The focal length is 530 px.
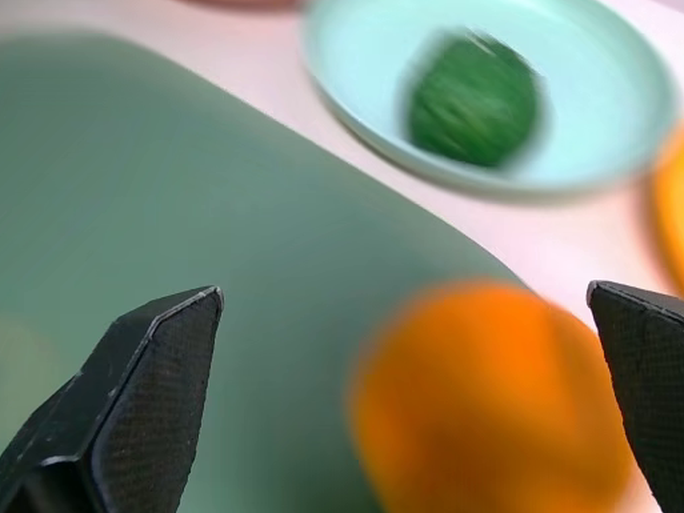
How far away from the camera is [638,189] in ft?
0.806

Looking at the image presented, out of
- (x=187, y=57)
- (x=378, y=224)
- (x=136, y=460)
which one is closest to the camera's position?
(x=136, y=460)

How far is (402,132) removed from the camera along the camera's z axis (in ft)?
0.809

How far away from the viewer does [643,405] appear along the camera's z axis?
0.082 metres

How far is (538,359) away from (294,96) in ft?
0.632

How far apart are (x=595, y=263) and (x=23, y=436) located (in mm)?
212

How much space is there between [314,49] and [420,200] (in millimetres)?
104

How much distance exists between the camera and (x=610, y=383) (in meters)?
0.107

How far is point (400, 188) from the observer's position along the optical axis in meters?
0.230

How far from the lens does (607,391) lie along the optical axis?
105 mm

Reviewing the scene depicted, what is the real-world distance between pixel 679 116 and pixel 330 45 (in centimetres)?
18.2

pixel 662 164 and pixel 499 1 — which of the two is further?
pixel 499 1

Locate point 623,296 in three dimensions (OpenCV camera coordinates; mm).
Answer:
(49, 7, 90)

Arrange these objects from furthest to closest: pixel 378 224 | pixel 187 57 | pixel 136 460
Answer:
pixel 187 57
pixel 378 224
pixel 136 460

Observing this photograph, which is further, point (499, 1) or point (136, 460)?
point (499, 1)

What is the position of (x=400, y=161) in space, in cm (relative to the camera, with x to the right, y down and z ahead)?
(2.6, -4.3, 23.8)

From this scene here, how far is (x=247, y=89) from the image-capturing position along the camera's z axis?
0.854ft

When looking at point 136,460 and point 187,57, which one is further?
point 187,57

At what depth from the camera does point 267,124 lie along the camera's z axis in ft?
0.803

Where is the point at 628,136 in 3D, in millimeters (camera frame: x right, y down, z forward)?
(139, -58, 252)

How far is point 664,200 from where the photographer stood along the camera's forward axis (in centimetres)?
23.4

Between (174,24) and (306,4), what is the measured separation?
0.251 feet
